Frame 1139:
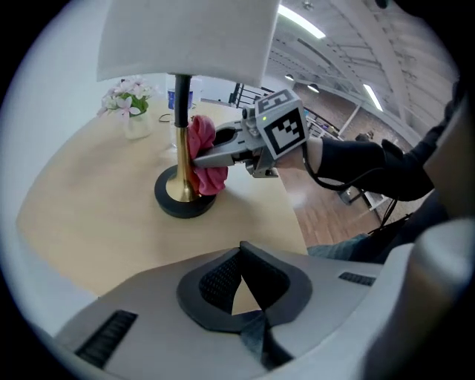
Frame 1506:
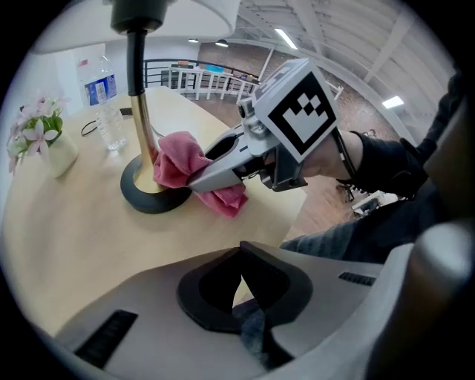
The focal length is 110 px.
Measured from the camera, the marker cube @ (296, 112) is 88 mm away.
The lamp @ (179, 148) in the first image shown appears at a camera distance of 149 mm.
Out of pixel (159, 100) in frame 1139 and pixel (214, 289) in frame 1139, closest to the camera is pixel (214, 289) in frame 1139.
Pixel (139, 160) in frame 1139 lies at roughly 243 mm from the camera.
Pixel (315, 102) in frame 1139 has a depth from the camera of 3474 mm.
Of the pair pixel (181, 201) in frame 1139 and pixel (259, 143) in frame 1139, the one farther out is pixel (181, 201) in frame 1139.
